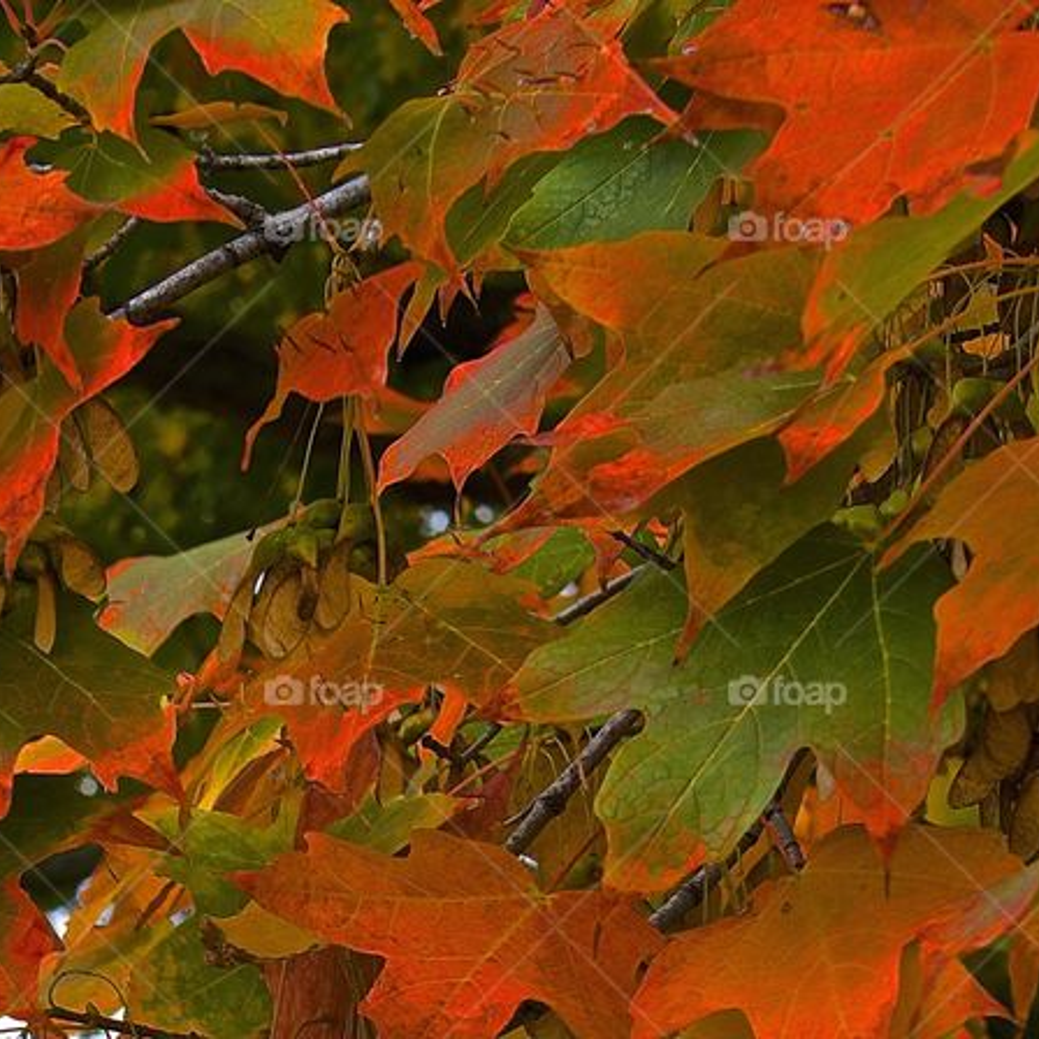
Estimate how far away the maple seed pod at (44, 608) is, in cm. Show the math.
Edges: (47, 575), (42, 652)
Real size ~ 2.0 cm
Apparent size = sqrt((47 - 42)**2 + (652 - 575)**2) = 77 px
Focal length ~ 6500 px
Depth = focal length * real size / apparent size = 6500 * 2.0 / 77 = 168.8 cm
